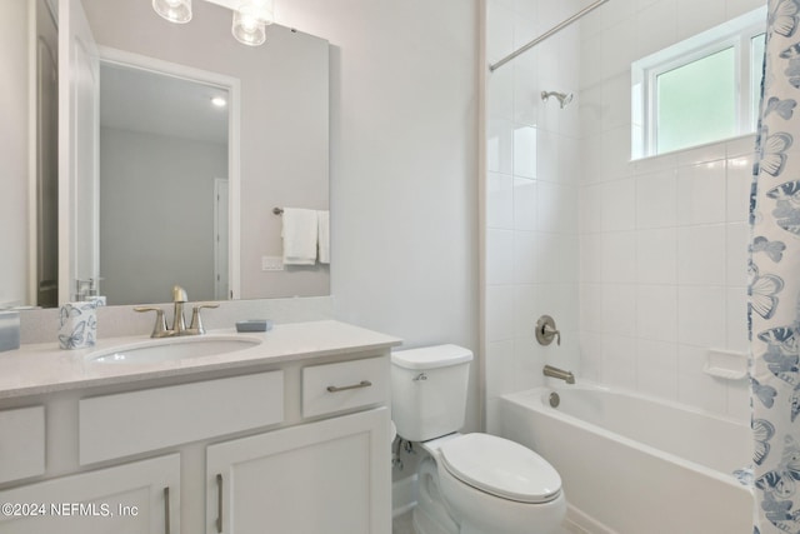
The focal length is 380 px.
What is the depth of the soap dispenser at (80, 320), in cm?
100.5
